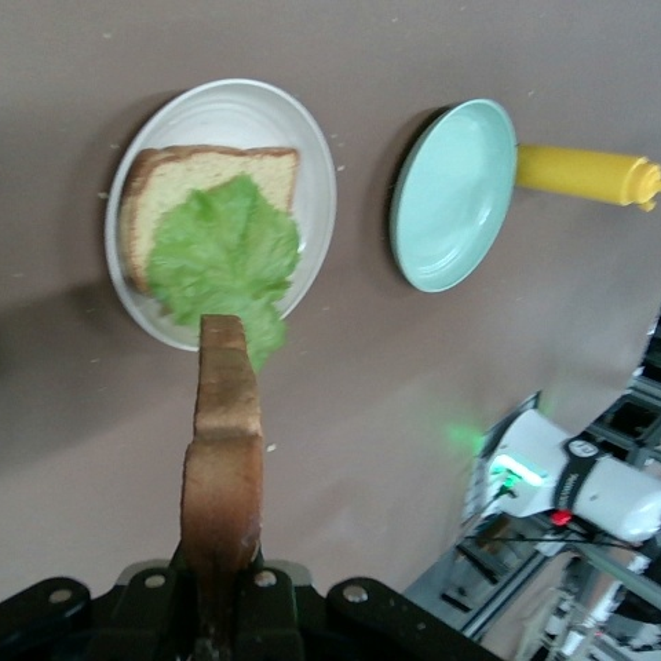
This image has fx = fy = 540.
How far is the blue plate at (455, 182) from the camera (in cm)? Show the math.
Actual span: about 20.0 cm
Edge pixels: (415, 286), (490, 100)
Span in the image = sqrt((490 - 415)^2 + (286 - 100)^2) = 201 px
Depth = focal length * actual span / span in the image = 540 * 20.0 / 201 = 53.7 cm
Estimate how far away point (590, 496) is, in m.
0.87
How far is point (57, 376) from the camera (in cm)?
38.3
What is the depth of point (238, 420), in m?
0.15
